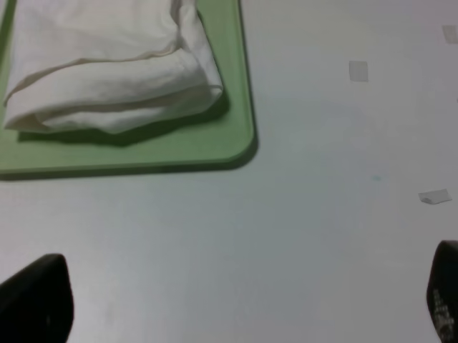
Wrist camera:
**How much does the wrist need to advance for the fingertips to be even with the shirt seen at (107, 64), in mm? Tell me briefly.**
287 mm from the fingertips.

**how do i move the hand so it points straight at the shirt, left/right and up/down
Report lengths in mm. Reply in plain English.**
111 mm to the left and 14 mm up to line up with the shirt.

